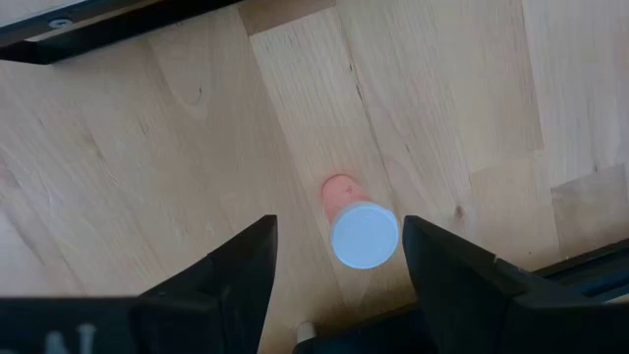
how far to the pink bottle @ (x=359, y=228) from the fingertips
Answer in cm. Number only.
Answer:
1.8
